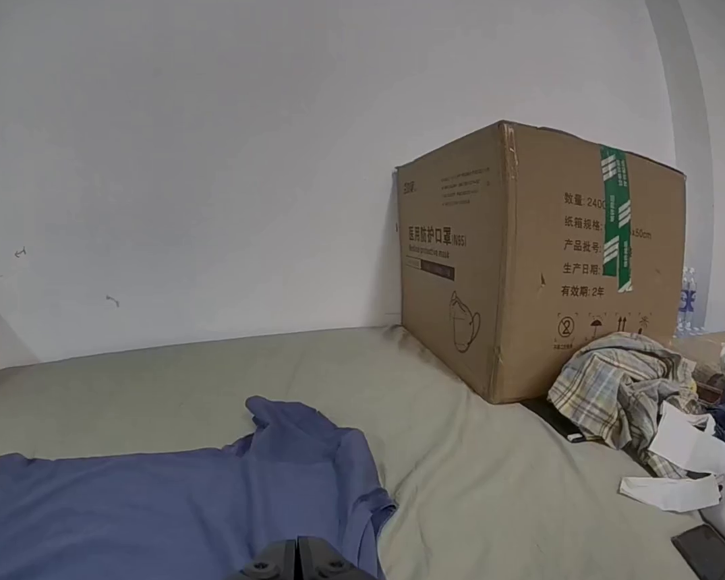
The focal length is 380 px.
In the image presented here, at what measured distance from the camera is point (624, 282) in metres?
0.678

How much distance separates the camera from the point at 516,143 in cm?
59.6

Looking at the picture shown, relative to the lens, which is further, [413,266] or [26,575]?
[413,266]

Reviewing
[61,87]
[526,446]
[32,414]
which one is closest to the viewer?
[526,446]

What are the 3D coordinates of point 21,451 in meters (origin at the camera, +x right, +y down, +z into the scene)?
(-0.600, 0.254, 0.446)

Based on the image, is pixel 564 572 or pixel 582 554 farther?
pixel 582 554

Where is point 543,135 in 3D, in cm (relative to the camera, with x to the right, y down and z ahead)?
(31.5, -27.7, 60.2)

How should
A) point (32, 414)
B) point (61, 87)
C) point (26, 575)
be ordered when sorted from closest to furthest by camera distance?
point (26, 575) < point (32, 414) < point (61, 87)

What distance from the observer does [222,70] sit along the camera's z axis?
1.010 metres

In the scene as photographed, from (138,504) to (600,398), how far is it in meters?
0.697

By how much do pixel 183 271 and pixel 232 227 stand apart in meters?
0.199

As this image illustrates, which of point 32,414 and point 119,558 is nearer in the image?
point 119,558

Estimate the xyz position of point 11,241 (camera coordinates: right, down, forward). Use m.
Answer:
(-1.149, -0.245, 0.925)

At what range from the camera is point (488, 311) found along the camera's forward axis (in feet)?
2.272

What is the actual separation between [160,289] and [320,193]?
56.6 centimetres

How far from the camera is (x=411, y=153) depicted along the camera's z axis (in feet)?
3.830

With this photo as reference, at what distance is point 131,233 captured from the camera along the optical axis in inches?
40.57

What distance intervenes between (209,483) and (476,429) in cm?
41.1

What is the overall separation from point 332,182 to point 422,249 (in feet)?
1.143

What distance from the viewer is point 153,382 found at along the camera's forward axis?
773 mm

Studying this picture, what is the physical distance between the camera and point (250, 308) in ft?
3.742

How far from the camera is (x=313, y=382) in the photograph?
76.1cm

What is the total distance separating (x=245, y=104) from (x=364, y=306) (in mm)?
722
